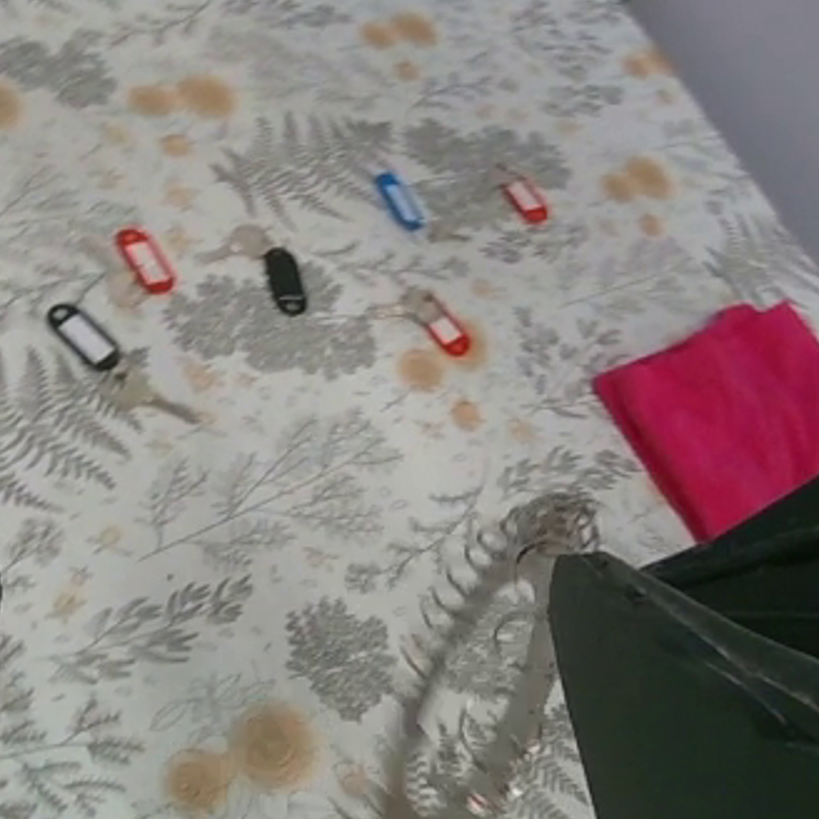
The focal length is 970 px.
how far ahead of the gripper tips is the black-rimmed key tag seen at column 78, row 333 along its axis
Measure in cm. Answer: 30.4 centimetres
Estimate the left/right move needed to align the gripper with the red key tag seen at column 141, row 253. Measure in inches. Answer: 3.3 inches left
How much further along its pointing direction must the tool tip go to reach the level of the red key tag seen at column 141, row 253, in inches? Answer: 14.5 inches
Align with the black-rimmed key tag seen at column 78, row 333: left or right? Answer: left
